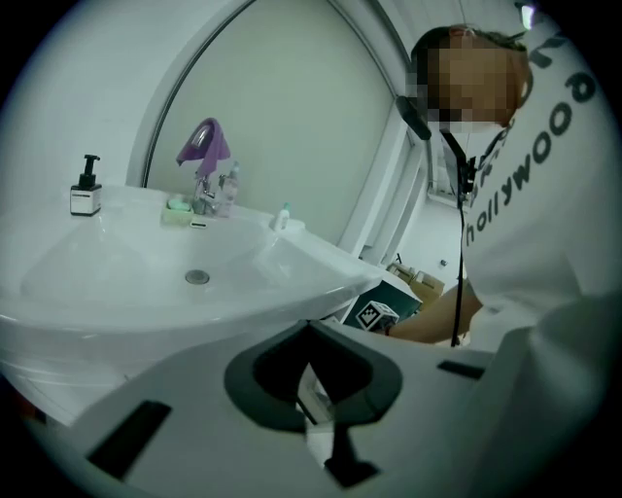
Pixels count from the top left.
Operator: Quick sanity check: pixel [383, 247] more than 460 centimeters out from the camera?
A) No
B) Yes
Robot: A) No
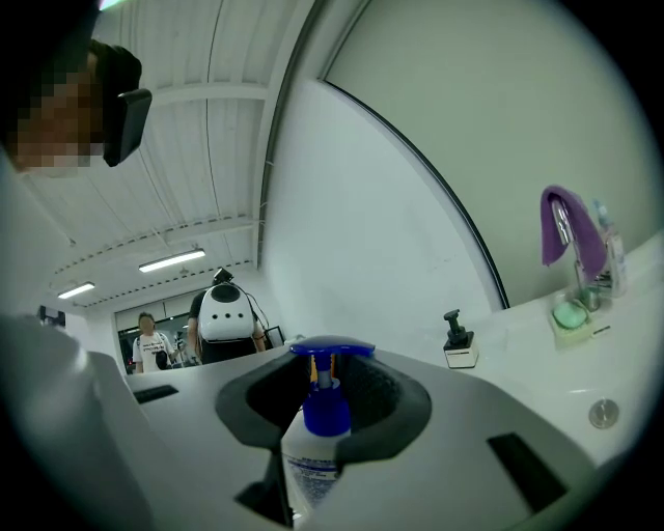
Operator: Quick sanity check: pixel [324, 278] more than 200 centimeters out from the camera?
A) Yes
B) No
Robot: B) No
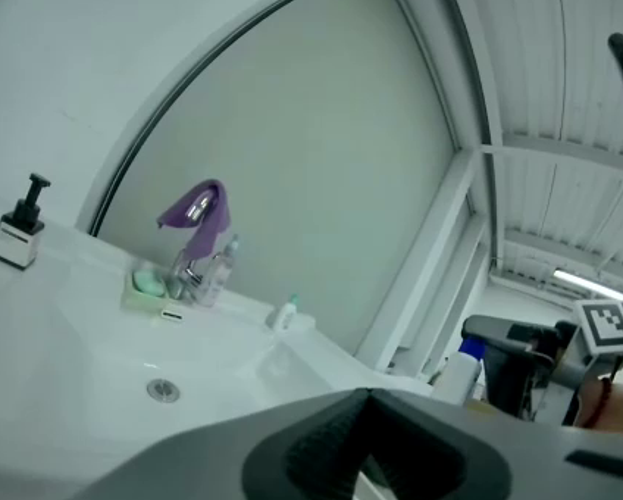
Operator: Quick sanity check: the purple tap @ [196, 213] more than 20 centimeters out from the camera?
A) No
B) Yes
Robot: B) Yes
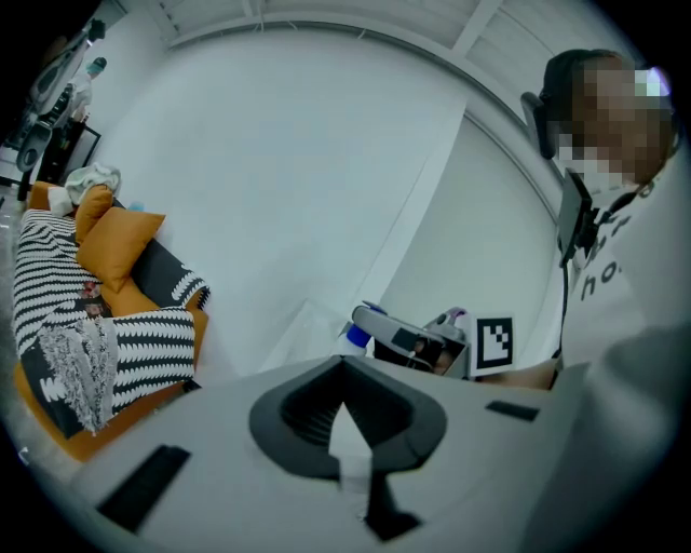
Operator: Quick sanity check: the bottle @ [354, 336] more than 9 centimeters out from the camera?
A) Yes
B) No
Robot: A) Yes
